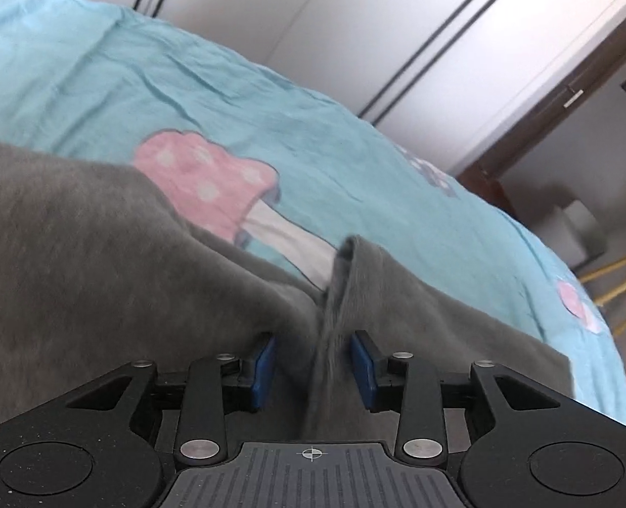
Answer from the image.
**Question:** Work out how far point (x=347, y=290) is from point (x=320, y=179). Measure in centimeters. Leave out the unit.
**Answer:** 15.8

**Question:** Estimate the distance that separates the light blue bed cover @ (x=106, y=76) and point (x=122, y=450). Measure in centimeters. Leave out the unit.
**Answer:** 26.7

